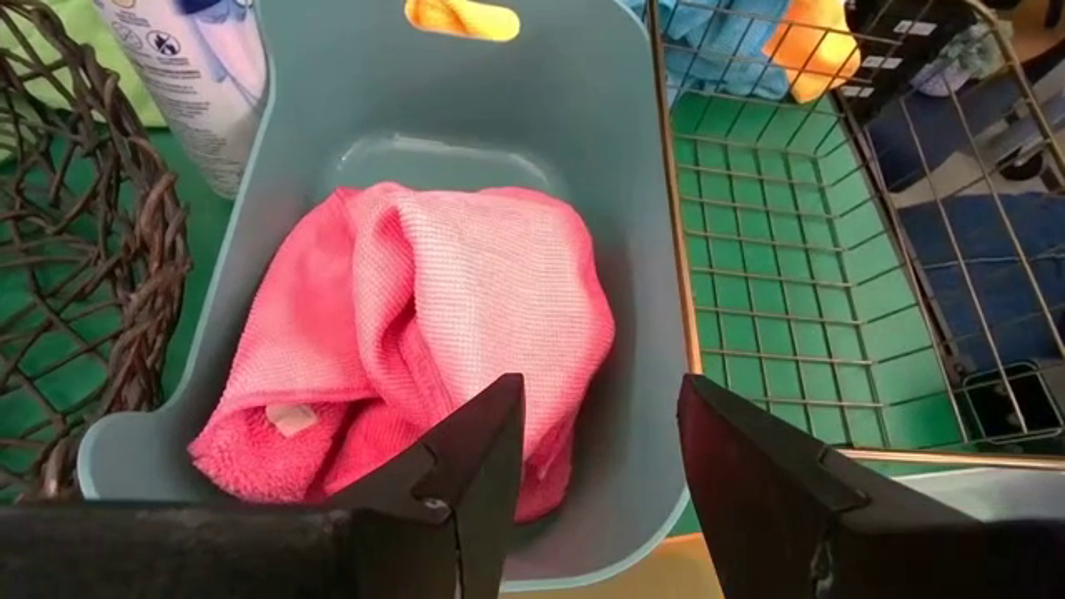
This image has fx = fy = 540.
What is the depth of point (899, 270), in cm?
39.4
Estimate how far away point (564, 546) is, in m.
0.204
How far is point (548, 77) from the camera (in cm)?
31.4
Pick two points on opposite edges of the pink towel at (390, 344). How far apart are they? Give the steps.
Actual size ≈ 14.0 cm
Endpoints: (243, 334), (602, 360)
Size in the image = √((602 − 243)² + (360 − 334)²) = 360 px
